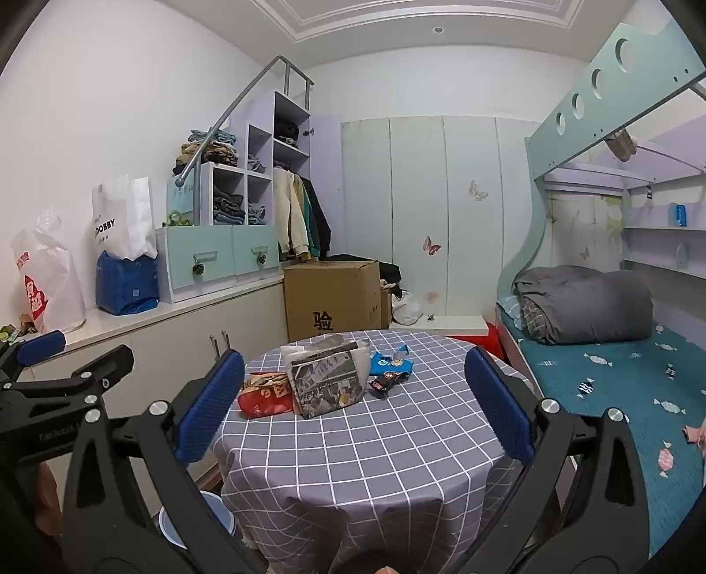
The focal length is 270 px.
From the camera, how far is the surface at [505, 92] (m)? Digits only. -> 1.526
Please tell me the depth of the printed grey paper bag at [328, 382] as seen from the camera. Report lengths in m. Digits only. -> 0.414
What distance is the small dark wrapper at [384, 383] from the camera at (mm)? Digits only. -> 445
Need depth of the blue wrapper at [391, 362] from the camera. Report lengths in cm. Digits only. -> 52.8
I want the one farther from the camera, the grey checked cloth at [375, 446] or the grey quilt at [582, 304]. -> grey quilt
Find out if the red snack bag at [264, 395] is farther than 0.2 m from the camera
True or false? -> True.
